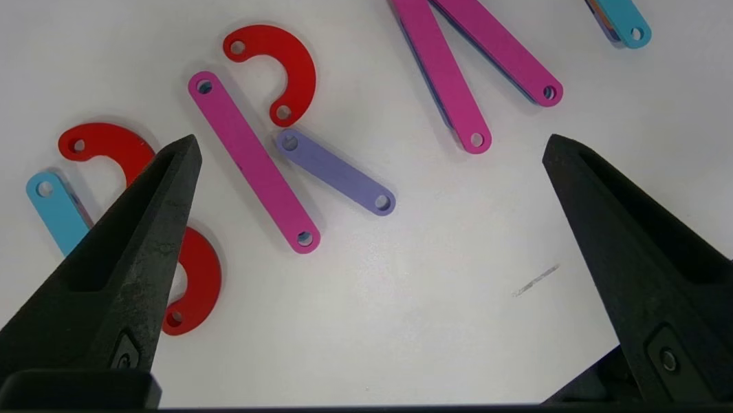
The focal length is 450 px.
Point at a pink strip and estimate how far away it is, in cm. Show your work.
Position in the image: (216, 104)
Edges: (195, 74), (311, 250)
Apparent span = √((311 − 195)² + (250 − 74)²) = 211 px
Physical span ≈ 13.1 cm
Depth = focal length × physical span / apparent span = 450 × 13.1 / 211 = 27.9 cm
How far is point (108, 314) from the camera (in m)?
0.07
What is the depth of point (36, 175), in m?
0.26
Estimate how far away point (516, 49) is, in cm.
29.2
